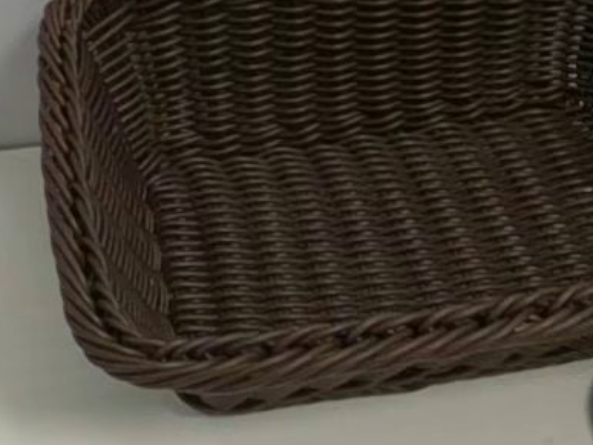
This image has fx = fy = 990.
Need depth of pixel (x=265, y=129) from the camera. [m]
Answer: 0.476
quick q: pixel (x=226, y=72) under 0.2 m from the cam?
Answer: No.
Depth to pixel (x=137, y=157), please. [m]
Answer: 0.454
